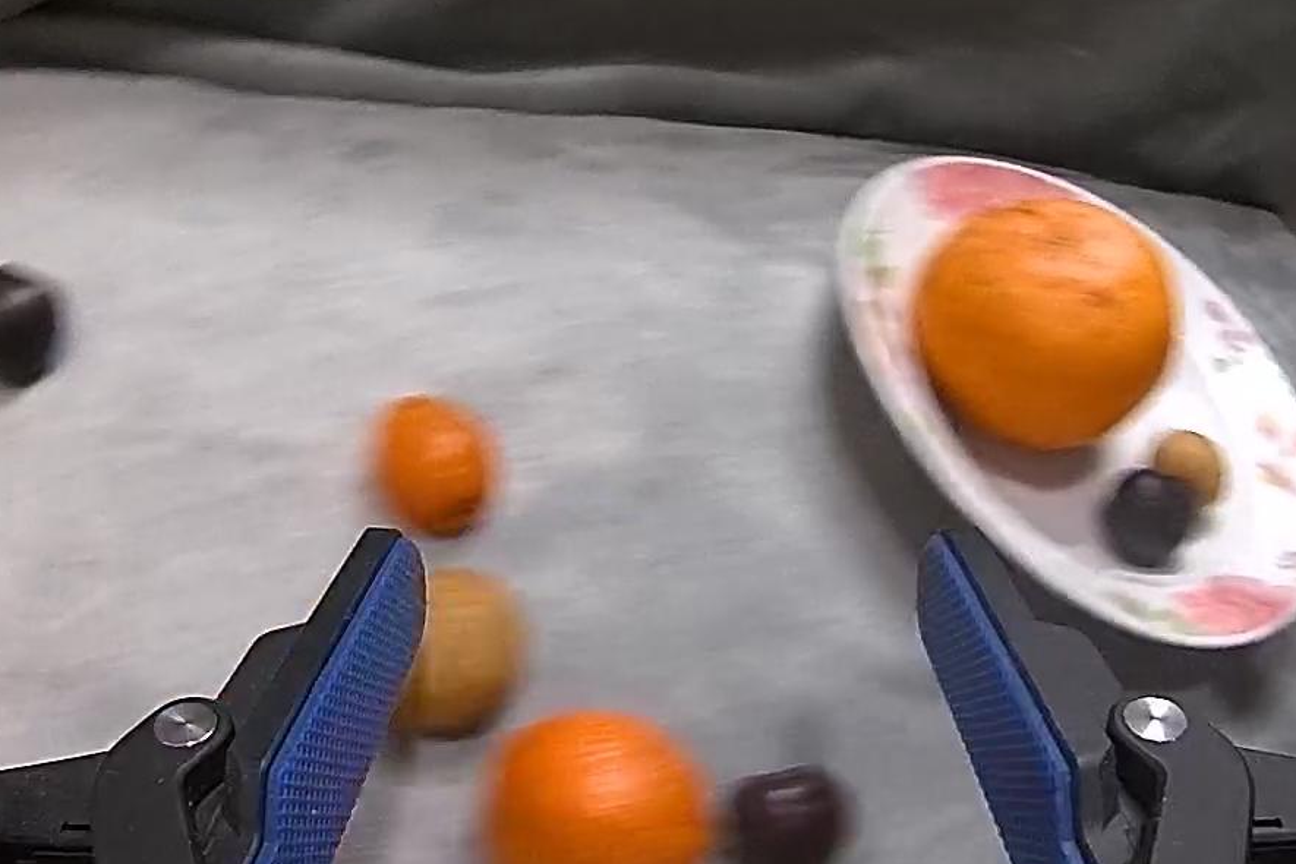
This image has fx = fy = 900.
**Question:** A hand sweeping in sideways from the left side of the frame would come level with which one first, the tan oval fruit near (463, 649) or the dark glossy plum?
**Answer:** The tan oval fruit.

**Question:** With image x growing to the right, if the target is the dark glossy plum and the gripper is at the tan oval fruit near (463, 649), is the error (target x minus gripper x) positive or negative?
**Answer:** Positive.

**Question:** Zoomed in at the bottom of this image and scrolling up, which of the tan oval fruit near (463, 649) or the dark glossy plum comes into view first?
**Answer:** The dark glossy plum.

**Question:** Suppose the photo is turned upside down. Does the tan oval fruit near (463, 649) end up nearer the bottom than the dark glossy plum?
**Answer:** Yes.

